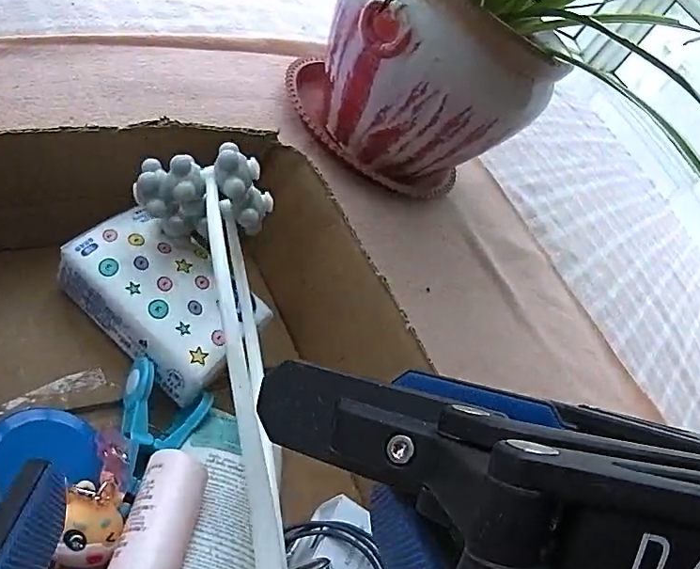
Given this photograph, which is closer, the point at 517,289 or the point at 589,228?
the point at 517,289

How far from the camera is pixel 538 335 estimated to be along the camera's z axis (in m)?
0.41

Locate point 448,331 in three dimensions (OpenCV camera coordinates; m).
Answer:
(0.061, 0.028, 0.352)

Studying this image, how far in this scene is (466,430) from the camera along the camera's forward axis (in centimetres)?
8.8

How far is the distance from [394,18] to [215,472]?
0.26 metres

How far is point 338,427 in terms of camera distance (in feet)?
0.33

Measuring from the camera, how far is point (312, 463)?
0.24m

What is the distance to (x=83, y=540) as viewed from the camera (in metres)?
0.15

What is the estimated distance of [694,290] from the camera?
77.8cm

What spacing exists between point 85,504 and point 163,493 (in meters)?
0.03

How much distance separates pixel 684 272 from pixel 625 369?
16.96 inches

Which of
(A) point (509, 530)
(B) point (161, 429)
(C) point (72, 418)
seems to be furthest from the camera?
(B) point (161, 429)

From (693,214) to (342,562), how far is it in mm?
1219

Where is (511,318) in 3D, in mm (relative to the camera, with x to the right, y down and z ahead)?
(116, 23, 402)

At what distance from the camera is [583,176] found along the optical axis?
70.8 centimetres

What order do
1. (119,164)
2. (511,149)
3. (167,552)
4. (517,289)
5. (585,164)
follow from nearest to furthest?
(167,552) → (119,164) → (517,289) → (511,149) → (585,164)

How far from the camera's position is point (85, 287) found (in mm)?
197

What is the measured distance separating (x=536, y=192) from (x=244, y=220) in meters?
0.44

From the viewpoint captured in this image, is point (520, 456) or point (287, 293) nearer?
point (520, 456)

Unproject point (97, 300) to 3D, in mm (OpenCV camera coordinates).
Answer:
(-92, 5, 198)

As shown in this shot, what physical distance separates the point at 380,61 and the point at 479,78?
0.06m

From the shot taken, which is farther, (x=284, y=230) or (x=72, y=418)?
(x=284, y=230)

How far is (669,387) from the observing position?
1.708ft
